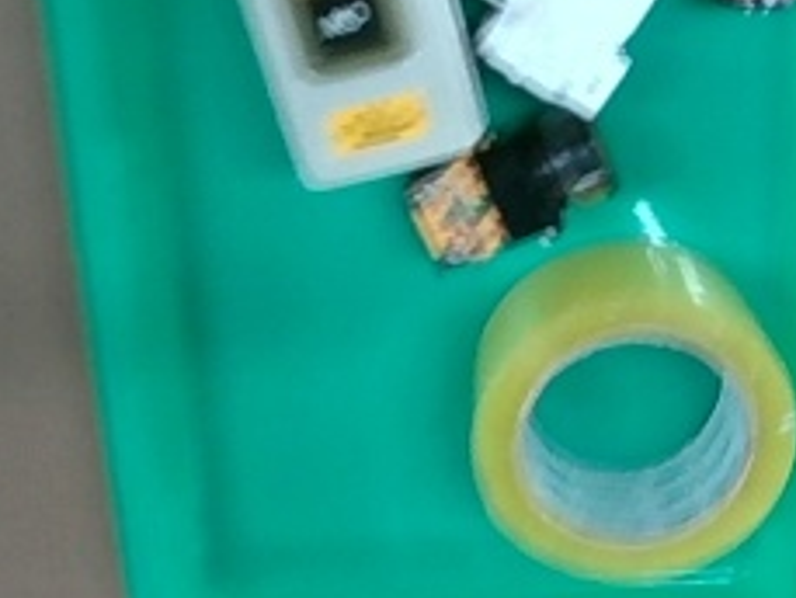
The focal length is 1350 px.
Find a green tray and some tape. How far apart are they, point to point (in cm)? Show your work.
Green tray: pixel (279, 338), depth ≈ 48.5 cm
Tape: pixel (679, 512), depth ≈ 48.2 cm
Difference in the image plane ≈ 15.6 cm
Depth difference = 48.5 − 48.2 = 0.3 cm
Total distance = √(difference in the image plane² + depth difference²) = √(15.6² + 0.3²) = 15.6 cm
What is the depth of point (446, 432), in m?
0.504
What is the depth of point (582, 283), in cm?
45.6
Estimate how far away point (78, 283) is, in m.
0.473
